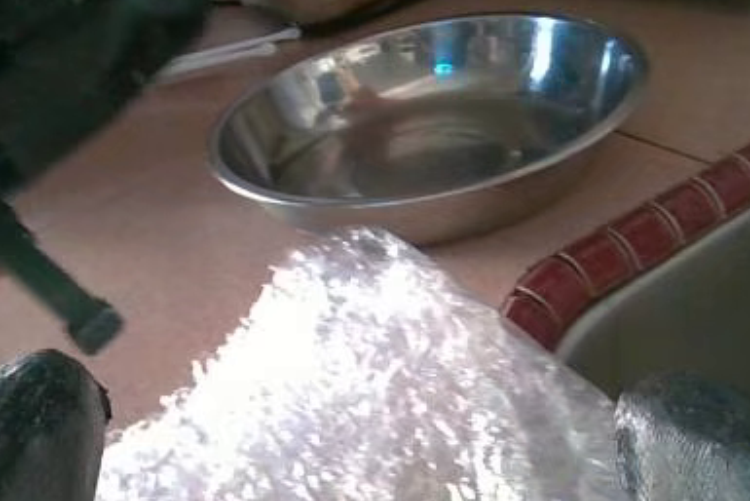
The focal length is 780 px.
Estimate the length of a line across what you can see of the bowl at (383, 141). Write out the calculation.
Real span ≈ 15.1 cm
Edge pixels: (216, 175), (642, 90)
Span in the image = sqrt((642 - 216)^2 + (175 - 90)^2) = 434 px
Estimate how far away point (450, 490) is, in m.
0.153
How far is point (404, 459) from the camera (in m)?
0.164
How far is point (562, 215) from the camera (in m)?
0.264
